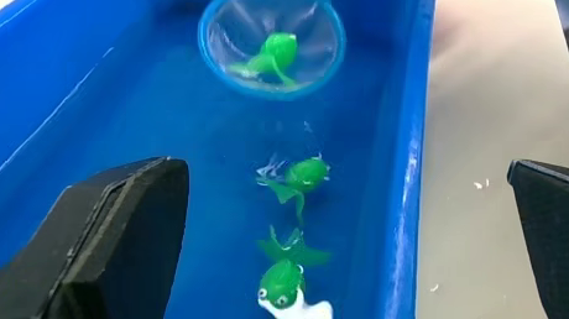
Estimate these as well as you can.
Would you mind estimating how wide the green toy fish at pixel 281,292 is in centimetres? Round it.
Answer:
2
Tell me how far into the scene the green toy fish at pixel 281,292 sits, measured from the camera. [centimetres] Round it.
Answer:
19
